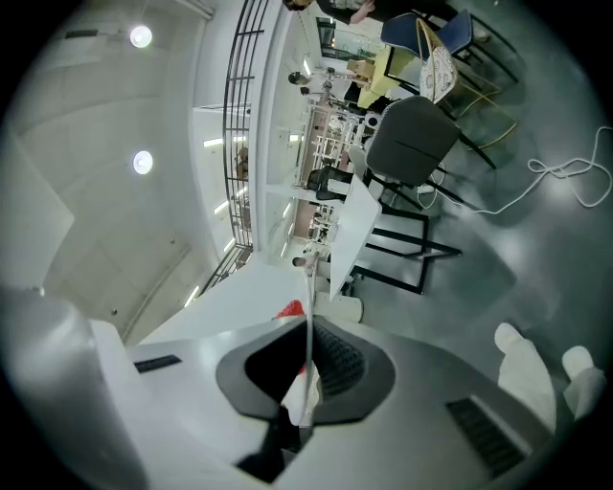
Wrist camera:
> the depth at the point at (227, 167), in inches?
154.7 inches
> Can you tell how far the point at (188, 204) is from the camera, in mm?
4302 millimetres
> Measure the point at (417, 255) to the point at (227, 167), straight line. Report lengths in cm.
521.8 centimetres
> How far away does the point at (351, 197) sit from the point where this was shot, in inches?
40.1 inches
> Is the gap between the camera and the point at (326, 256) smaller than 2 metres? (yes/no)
No
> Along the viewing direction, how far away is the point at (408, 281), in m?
1.179 metres
